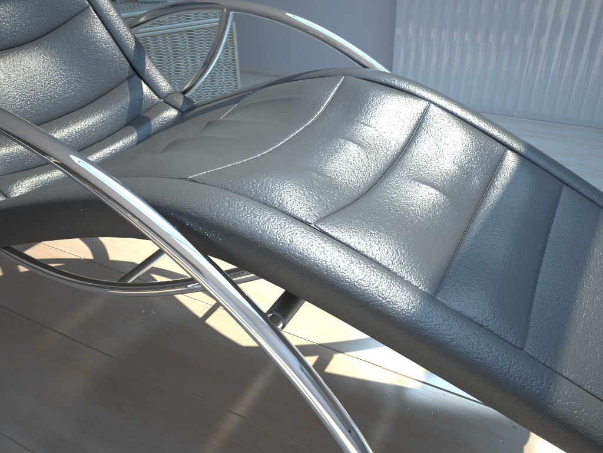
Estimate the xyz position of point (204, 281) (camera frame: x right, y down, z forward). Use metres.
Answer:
(-0.12, 0.07, 0.64)

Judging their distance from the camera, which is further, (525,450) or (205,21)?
(205,21)

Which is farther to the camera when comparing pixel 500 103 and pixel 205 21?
pixel 500 103

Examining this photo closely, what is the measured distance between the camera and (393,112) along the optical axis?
1030 mm

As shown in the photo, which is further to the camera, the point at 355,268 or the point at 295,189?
the point at 295,189

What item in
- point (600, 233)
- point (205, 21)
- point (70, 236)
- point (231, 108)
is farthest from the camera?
point (205, 21)

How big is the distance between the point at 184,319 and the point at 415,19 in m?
1.81

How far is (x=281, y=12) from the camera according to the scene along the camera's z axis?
1258 mm

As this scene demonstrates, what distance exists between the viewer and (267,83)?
4.21 feet

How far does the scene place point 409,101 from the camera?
1068mm

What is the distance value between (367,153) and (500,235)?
0.26 m

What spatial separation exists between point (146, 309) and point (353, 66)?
6.33 feet

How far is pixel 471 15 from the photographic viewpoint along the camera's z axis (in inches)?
89.9

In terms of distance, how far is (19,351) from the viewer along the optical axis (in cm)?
122

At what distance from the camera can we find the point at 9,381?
1146 millimetres

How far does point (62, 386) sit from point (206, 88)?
1.61 m

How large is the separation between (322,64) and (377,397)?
7.16 feet

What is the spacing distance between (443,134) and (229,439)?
720 mm

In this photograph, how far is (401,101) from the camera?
3.48ft

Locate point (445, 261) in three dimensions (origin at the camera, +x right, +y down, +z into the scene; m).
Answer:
(0.21, 0.05, 0.75)

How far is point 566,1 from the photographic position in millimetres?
2094

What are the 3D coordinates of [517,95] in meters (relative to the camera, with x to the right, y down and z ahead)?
(0.97, -0.59, 2.35)

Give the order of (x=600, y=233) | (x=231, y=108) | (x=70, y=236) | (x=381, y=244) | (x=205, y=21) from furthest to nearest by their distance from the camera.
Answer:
(x=205, y=21) > (x=231, y=108) > (x=600, y=233) > (x=70, y=236) > (x=381, y=244)
